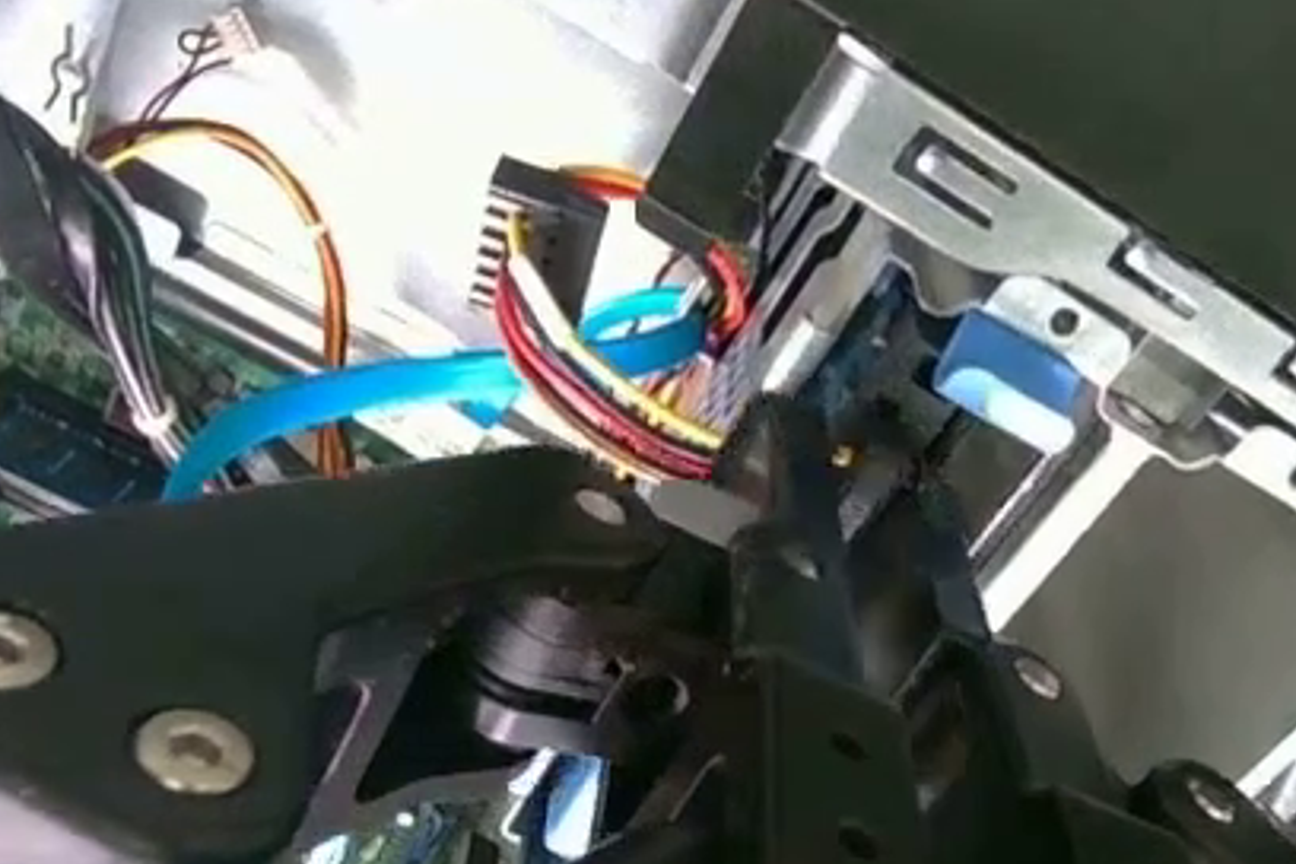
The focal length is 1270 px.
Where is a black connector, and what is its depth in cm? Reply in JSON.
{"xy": [567, 217], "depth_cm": 15.7}
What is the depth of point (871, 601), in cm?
14.3
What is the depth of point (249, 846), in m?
0.066
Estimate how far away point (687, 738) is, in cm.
10.5
